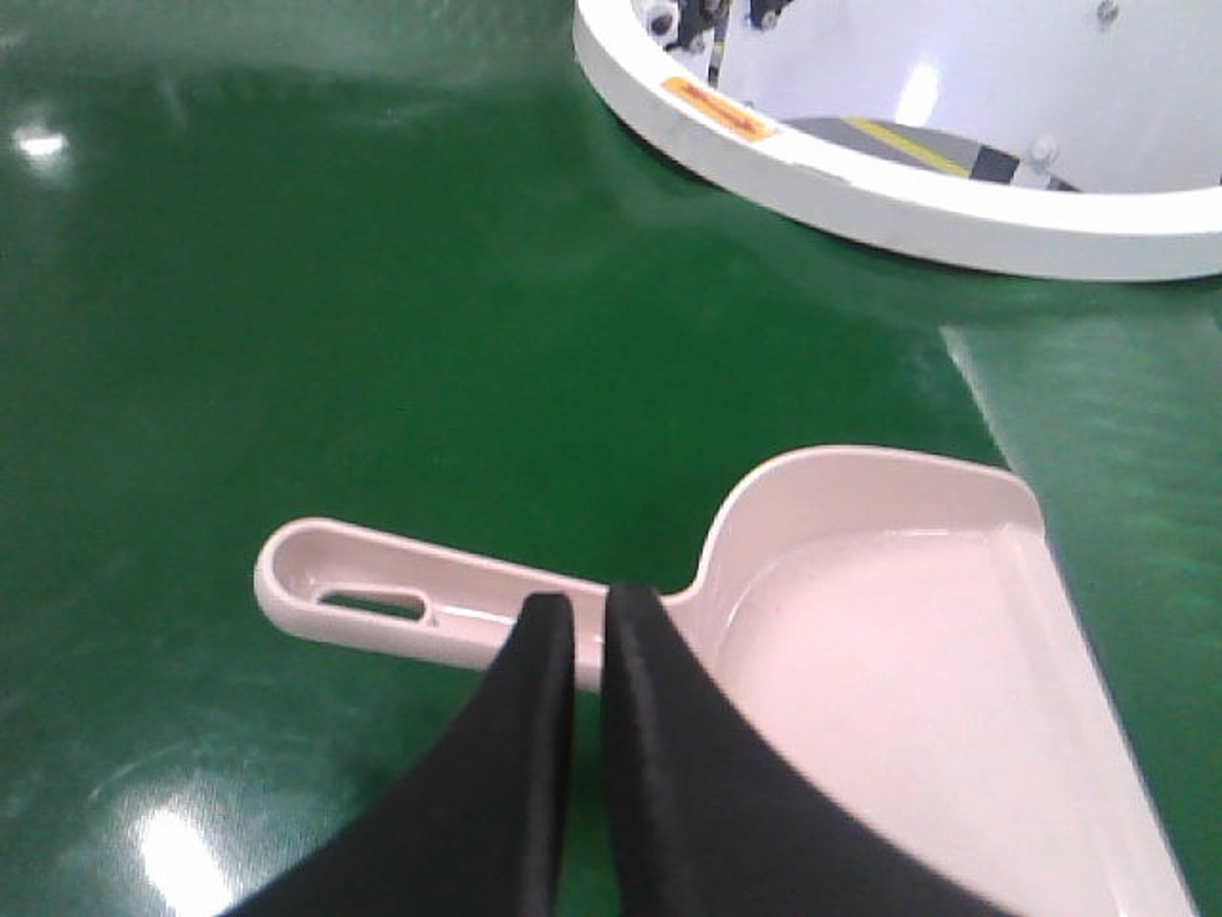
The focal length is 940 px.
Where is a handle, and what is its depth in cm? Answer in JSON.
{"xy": [340, 583], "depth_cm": 26.1}
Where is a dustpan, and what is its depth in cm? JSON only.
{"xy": [875, 610], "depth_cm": 36.8}
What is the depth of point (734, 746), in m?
0.08
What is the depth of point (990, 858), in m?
0.30
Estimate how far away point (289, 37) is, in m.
0.70
